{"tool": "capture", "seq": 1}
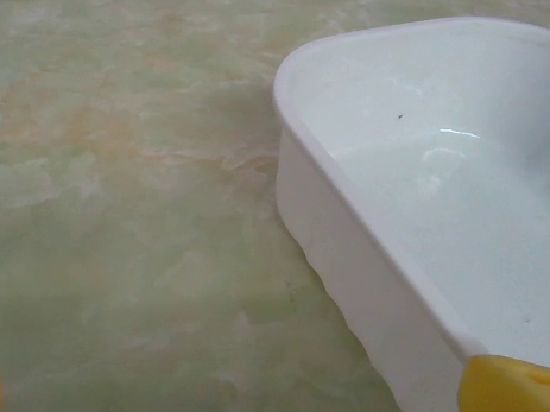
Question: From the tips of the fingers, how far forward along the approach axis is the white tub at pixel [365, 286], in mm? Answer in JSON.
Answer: {"result_mm": 48}

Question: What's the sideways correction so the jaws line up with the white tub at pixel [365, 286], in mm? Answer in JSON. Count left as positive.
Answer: {"left_mm": -43}

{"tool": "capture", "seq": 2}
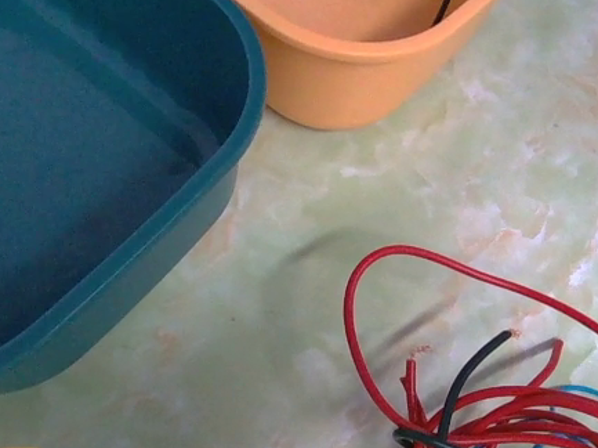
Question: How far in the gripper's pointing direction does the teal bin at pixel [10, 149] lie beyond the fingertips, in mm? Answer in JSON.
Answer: {"result_mm": 145}

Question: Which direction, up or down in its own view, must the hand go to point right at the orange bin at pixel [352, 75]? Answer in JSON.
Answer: {"result": "up"}

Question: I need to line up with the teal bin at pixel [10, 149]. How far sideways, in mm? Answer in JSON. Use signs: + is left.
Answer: {"left_mm": 127}

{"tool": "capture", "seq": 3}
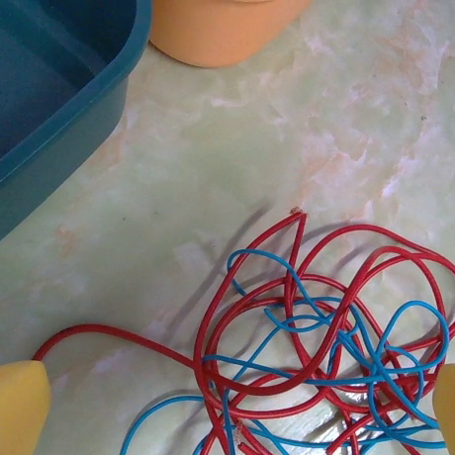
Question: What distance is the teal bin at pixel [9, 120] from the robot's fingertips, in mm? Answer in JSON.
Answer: {"result_mm": 157}

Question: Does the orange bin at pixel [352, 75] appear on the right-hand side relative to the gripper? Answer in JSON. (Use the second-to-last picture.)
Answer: {"result": true}

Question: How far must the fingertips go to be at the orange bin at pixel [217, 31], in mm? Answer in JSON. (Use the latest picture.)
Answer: {"result_mm": 150}

